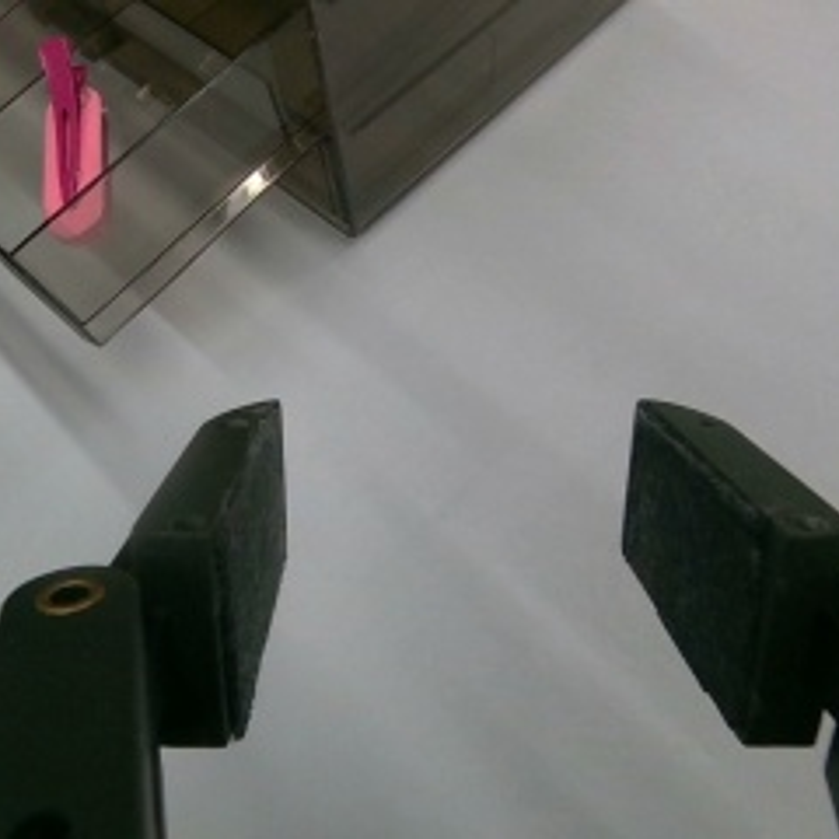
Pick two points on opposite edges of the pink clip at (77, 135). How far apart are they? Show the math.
Actual span ≈ 1.3 cm
Endpoints: (45, 136), (101, 135)
Span in the image = √((101 − 45)² + (136 − 135)²) = 56 px
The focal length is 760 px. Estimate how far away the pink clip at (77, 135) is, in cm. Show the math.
Depth = focal length × actual span / span in the image = 760 × 1.3 / 56 = 17.6 cm
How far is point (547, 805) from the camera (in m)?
0.146
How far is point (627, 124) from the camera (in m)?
0.218
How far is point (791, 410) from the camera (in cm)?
17.6
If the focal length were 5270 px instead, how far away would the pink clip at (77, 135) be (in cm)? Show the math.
Depth = focal length × actual span / span in the image = 5270 × 1.3 / 56 = 122.3 cm
